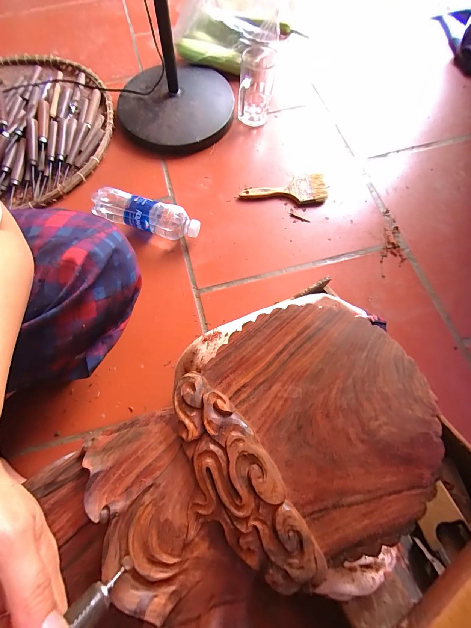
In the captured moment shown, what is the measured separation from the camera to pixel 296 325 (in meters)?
0.250

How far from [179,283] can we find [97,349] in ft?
0.632

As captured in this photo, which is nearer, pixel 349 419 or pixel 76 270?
pixel 349 419

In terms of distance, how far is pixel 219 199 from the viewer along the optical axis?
22.69 inches

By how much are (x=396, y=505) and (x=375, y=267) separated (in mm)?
427

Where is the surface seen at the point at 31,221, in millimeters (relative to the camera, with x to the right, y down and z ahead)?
(-243, -111, 312)

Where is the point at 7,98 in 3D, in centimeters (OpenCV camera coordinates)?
(-56.3, -53.3, 61.2)

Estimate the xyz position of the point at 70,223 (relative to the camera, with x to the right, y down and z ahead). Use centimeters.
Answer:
(-19.6, -10.8, 31.4)

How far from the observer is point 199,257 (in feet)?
1.750

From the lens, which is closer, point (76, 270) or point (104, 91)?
point (76, 270)

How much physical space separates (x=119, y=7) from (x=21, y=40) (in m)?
0.383

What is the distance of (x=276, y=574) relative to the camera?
20.9cm

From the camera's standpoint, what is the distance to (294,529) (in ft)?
0.683

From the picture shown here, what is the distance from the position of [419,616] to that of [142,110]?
0.873 metres

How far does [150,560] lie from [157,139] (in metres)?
0.677

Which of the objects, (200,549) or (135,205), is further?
(135,205)

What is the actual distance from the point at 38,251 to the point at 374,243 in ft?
1.829

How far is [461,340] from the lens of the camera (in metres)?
0.518

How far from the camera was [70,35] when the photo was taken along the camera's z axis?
744 mm

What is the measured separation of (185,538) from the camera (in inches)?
8.69

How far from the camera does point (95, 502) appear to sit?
0.222 meters

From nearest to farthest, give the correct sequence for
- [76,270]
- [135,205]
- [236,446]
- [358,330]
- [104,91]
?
[236,446] < [358,330] < [76,270] < [135,205] < [104,91]

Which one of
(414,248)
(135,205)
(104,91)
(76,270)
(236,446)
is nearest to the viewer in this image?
(236,446)
